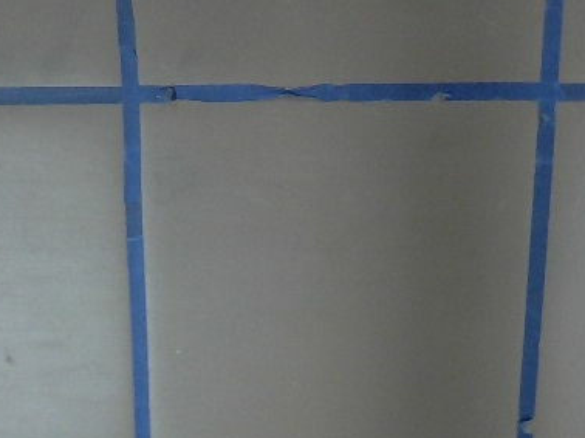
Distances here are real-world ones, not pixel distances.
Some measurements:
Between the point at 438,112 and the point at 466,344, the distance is 14.0 cm.
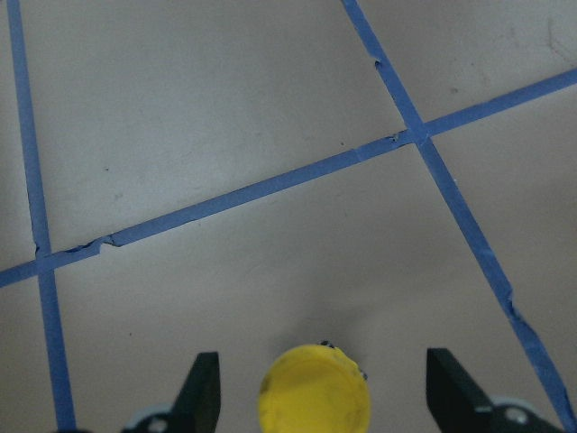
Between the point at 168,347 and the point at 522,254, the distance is 20.0 cm.
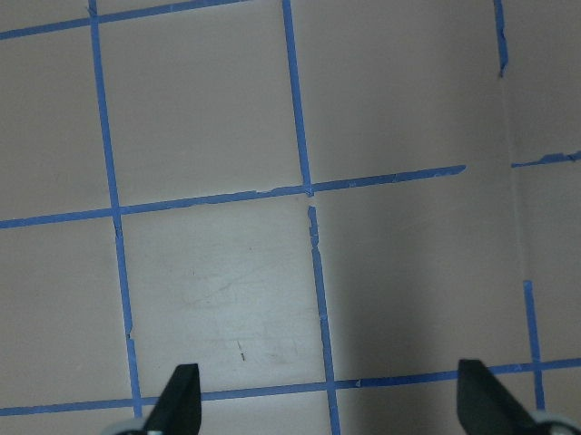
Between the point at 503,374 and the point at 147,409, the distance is 43.2 cm.
